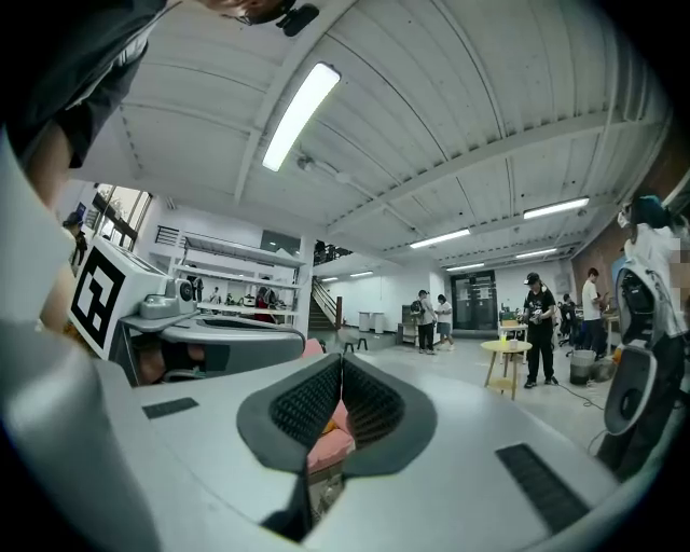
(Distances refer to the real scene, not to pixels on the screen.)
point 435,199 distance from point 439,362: 10.8 ft
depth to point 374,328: 18.8 ft
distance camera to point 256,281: 7.2 ft
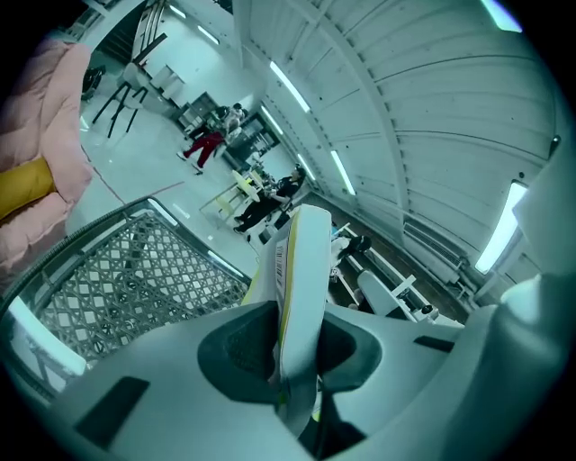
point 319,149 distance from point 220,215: 11.6 ft
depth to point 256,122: 14.6 ft
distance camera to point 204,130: 9.8 ft
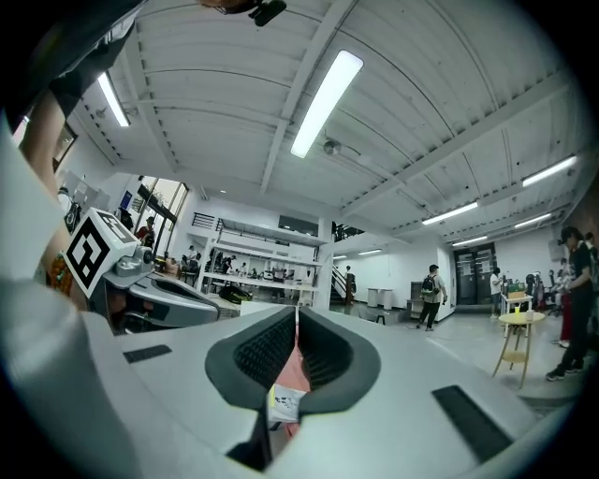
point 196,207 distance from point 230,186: 20.7 ft
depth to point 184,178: 7.9 ft
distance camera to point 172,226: 19.0 ft
